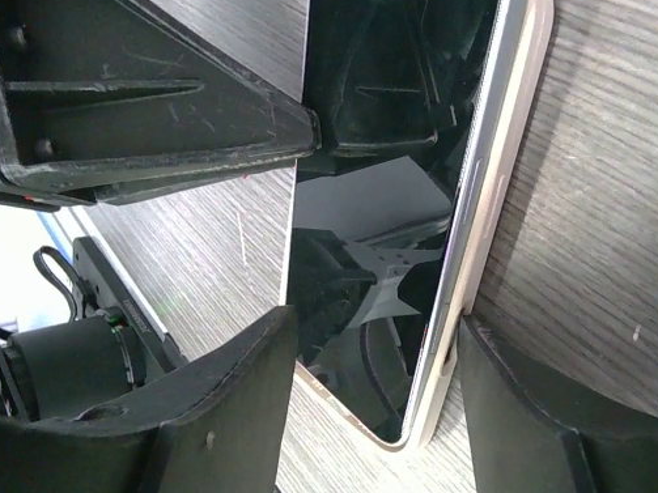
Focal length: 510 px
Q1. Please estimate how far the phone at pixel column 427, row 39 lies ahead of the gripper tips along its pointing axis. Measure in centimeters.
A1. 3.8

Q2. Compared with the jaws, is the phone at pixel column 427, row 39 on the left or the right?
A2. right

